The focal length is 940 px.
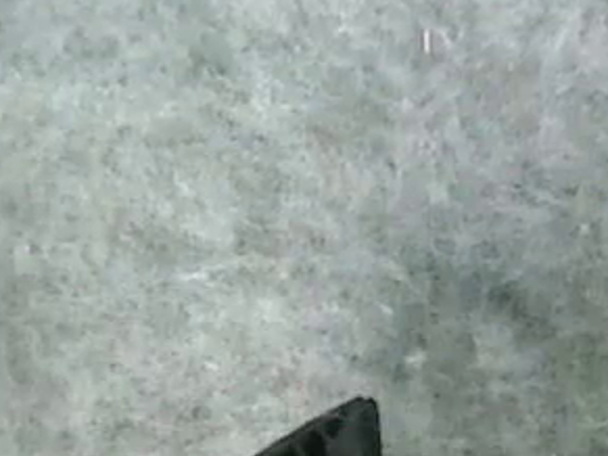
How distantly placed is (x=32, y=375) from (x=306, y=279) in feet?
0.133

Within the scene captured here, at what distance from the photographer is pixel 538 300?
0.132 metres

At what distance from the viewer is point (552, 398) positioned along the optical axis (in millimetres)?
132

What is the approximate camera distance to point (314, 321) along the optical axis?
135mm

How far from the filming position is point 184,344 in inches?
5.41

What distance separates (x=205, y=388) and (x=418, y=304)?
0.107 feet

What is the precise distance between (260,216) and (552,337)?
0.045 m

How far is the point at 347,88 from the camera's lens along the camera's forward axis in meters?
0.135

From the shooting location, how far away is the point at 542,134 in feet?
0.433

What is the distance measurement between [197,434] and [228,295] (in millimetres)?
20

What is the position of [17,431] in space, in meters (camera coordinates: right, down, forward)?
(-0.040, 0.029, 0.140)

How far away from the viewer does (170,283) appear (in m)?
0.138

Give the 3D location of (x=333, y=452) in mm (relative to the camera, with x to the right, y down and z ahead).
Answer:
(3, 27, 112)

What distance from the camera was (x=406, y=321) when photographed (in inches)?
5.28

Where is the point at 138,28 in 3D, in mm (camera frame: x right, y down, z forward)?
(-22, -27, 138)

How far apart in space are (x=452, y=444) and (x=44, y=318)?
0.060 meters

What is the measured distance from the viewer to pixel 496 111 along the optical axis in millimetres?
133

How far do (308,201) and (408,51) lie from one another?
0.026 metres
